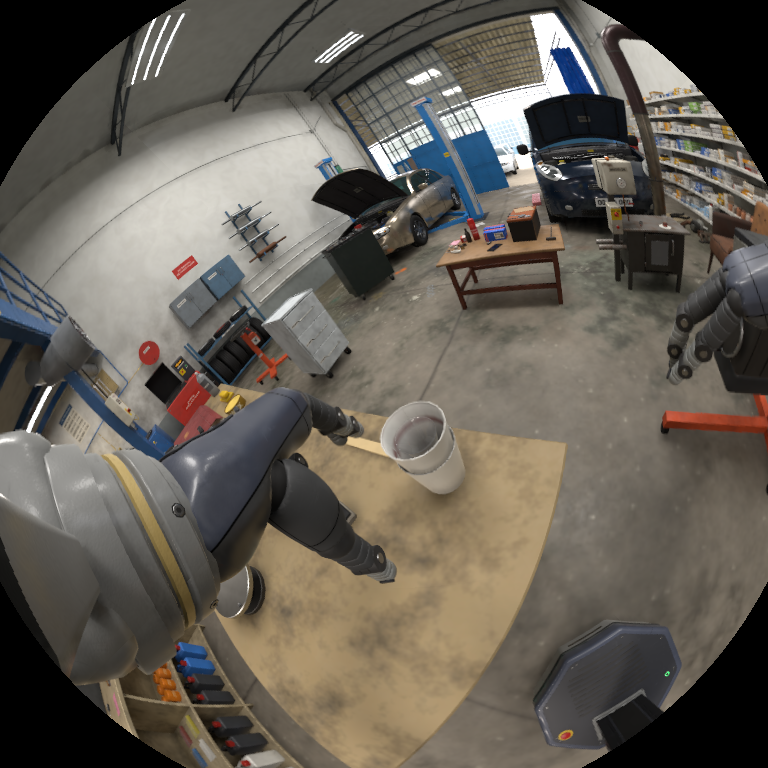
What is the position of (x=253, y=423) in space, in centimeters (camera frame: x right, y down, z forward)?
(-5.1, 1.5, 9.2)

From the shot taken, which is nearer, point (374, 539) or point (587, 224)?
point (374, 539)

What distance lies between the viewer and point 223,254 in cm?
393.2

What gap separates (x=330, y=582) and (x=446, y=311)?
2371mm

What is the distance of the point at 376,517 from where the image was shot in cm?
40.9

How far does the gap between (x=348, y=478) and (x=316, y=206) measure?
698.9 centimetres

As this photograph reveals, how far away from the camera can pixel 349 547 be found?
0.344 feet

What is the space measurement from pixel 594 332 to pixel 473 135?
7665mm

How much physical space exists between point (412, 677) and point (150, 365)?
16.402 ft

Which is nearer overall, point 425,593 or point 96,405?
point 425,593

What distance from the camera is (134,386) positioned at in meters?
2.91

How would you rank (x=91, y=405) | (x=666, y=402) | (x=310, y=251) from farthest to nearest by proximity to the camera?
(x=310, y=251) → (x=91, y=405) → (x=666, y=402)

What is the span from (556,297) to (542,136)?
8.825 ft

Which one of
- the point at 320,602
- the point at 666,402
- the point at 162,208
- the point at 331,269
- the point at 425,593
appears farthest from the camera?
the point at 331,269

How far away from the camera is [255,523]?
0.07 meters

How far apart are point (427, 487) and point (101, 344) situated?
5.11 m

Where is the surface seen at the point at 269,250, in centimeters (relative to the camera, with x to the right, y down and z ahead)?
(-234.2, -273.1, 448.7)

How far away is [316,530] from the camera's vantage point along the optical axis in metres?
0.09

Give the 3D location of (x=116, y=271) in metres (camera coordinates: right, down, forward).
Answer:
(-4.471, -1.880, 2.377)

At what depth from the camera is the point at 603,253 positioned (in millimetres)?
1792

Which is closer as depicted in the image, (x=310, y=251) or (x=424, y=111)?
(x=424, y=111)

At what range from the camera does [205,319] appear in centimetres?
386.8

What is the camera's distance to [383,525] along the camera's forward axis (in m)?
0.39
